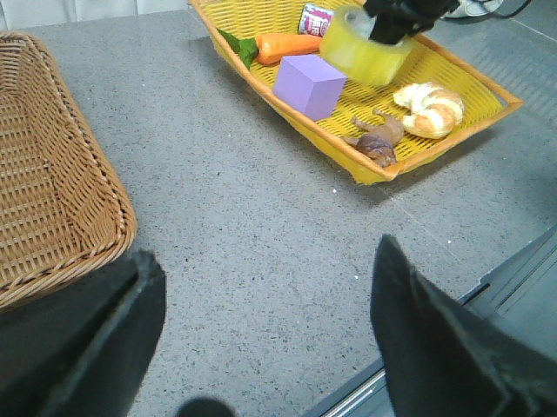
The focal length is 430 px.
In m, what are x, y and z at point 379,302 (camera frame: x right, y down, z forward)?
(0.025, 0.029, 0.108)

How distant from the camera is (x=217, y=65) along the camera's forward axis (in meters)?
0.625

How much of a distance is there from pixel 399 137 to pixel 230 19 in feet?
0.993

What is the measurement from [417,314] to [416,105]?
512mm

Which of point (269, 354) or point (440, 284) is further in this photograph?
point (440, 284)

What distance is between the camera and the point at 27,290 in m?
0.271

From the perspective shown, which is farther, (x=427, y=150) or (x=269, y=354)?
(x=427, y=150)

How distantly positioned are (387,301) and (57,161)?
0.384 meters

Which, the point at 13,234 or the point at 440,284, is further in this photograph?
the point at 440,284

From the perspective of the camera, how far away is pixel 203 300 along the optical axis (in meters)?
0.356

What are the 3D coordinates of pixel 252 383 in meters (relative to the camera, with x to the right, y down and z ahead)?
(-0.019, 0.143, 0.315)

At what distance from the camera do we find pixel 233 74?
613 mm

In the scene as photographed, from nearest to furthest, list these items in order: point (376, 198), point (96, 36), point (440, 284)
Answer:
point (440, 284) < point (376, 198) < point (96, 36)

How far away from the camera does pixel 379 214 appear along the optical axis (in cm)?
45.7

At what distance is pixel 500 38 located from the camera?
857 millimetres

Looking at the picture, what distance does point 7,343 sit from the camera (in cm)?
6.8

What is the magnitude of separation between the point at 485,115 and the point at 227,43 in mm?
350

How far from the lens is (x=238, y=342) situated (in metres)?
0.334

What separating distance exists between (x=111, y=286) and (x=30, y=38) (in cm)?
48.0

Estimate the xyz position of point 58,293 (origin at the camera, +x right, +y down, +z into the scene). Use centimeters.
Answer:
(-17.4, 8.2, 33.9)

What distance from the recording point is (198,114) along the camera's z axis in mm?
536

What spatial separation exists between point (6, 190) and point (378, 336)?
1.267 ft

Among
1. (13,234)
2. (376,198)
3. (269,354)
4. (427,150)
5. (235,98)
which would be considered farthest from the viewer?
(235,98)
